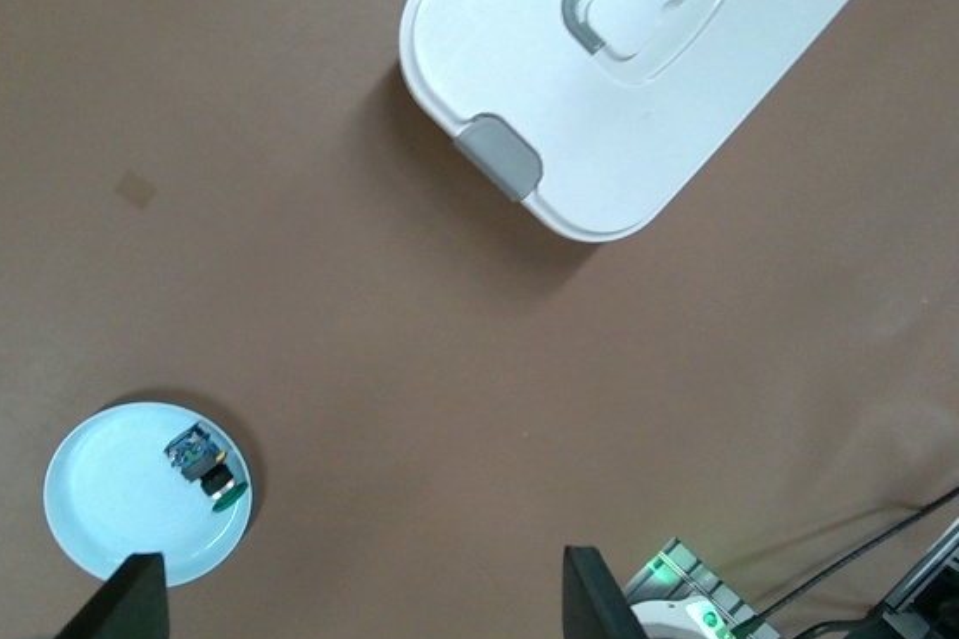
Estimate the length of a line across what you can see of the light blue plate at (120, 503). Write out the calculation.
Real size ≈ 18.6 cm
Edges: (44, 484), (251, 500)
Size in the image = √((251 − 44)² + (500 − 484)²) = 208 px
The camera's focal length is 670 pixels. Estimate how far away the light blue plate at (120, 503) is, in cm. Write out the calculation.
Depth = focal length × real size ÷ size in the image = 670 × 18.6 ÷ 208 = 59.9 cm
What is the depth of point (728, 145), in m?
0.651
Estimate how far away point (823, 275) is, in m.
0.690
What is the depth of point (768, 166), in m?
0.661
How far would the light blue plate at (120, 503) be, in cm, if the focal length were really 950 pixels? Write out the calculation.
Depth = focal length × real size ÷ size in the image = 950 × 18.6 ÷ 208 = 85.0 cm
